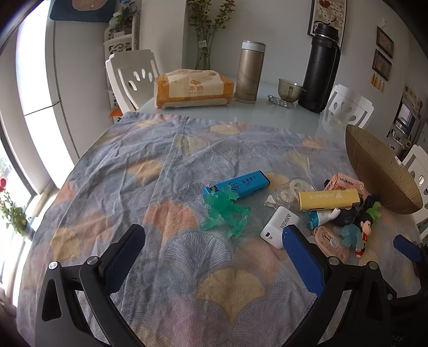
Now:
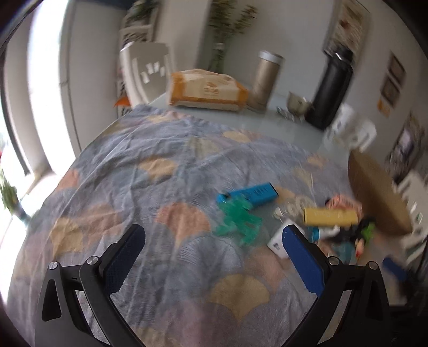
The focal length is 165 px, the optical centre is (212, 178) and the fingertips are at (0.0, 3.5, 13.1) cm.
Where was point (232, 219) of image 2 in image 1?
[218, 212]
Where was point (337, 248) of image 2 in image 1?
[340, 232]
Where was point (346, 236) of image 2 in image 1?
[349, 217]
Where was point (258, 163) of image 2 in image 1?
[247, 152]
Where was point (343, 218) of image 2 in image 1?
[342, 199]
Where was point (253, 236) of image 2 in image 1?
[241, 227]
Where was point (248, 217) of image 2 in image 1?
[234, 208]
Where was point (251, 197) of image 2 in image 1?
[238, 187]
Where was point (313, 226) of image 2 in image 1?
[310, 210]
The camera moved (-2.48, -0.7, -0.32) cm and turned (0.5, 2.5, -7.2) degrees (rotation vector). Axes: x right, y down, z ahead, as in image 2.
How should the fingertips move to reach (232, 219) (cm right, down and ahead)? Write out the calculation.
Same point in image 1: (218, 212)
Lens distortion: small
Without the rotation = (218, 212) rotated by (-0.5, -2.5, 7.2) degrees = (206, 214)
Parallax in x = 206 − 232 = -26 px
Pixels from centre = 206 − 212 = -6 px
Depth = (focal length × move right − pixels from centre × move ahead) / parallax = (165 × (-2.48) − (-6) × (-0.32)) / (-26) = (-409.2 − 1.92) / (-26) = -411.12 / (-26) = 15.8 cm
Right of the camera ≈ 2.0 cm
Down from the camera ≈ 4.1 cm
From the fingertips = (right, down, depth) − fingertips = (2.0, 4.1, 15.8) − (0.0, 3.5, 13.1) = (2.0, 0.6, 2.7) cm
Between the fingers? no
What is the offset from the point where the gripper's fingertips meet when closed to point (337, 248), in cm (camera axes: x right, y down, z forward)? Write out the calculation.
Same point in image 1: (340, 232)
Lens distortion: too large to triangulate
Depth by eye ≈ 14.5 cm
Right of the camera ≈ 15.6 cm
Down from the camera ≈ 8.7 cm
From the fingertips = (right, down, depth) − fingertips = (15.6, 8.7, 14.5) − (0.0, 3.5, 13.1) = (15.6, 5.2, 1.4) cm
Between the fingers? no
